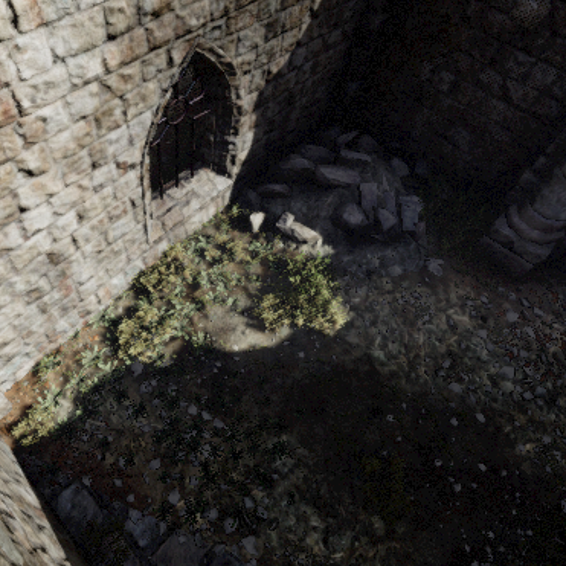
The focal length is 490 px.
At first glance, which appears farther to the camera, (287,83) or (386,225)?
(386,225)

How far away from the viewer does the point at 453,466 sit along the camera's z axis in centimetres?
786

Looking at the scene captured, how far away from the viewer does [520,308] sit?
939 centimetres

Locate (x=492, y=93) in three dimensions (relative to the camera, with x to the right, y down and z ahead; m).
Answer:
(3.51, -3.26, 8.55)

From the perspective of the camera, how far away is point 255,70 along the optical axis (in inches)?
283

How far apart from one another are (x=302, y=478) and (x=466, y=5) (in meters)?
7.73

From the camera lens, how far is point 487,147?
361 inches

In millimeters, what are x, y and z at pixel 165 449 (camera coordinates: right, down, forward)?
(-1768, 2428, 7264)

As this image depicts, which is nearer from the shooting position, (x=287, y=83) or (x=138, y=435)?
(x=138, y=435)

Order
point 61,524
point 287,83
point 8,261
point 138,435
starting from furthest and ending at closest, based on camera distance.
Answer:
point 287,83
point 138,435
point 61,524
point 8,261

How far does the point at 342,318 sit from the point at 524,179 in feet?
13.0

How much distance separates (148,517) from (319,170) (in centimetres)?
646

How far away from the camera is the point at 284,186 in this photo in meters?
9.32

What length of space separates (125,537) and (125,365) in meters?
2.40

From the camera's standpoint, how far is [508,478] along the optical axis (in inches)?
312

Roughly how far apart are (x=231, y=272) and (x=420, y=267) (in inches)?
140

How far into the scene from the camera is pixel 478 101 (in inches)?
346

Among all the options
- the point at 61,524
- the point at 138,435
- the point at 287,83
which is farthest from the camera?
the point at 287,83

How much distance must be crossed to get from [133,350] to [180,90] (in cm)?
638

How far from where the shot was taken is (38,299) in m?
6.47

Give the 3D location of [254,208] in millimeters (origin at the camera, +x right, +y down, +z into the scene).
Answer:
(-602, -1486, 9437)

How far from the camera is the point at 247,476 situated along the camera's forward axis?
7.29 m
